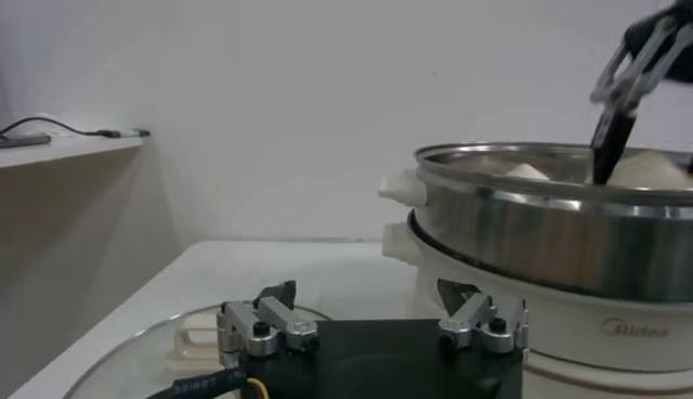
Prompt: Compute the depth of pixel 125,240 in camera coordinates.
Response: Around 0.780 m.

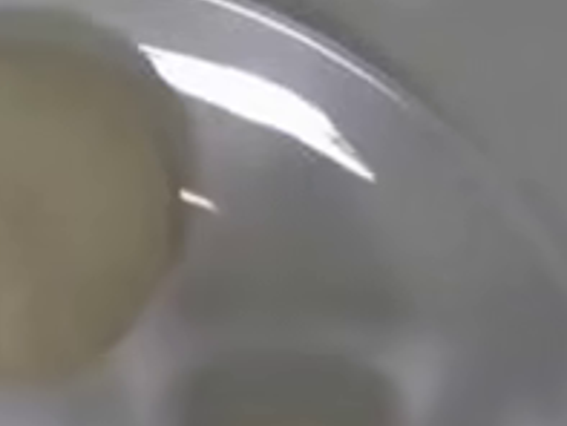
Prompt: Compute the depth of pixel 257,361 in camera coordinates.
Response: Around 0.245 m.

